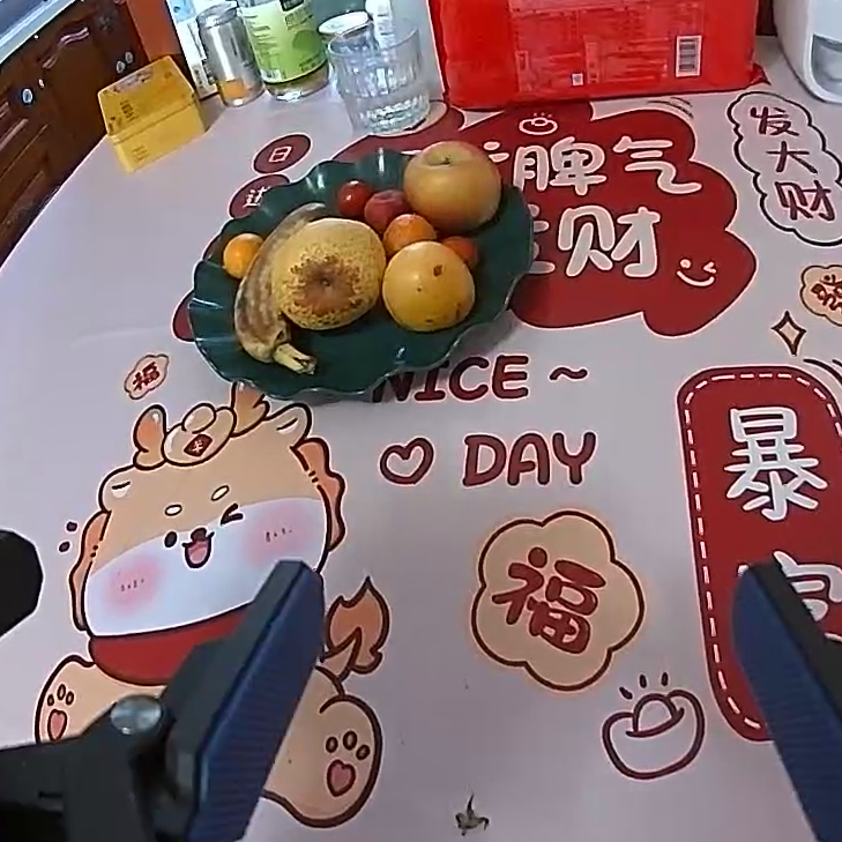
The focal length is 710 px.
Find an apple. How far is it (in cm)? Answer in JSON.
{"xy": [451, 181], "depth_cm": 44.7}
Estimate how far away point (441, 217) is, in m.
0.46
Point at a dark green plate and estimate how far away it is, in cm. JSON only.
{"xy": [373, 348], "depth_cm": 42.7}
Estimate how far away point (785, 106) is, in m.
0.58
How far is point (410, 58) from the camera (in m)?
0.57
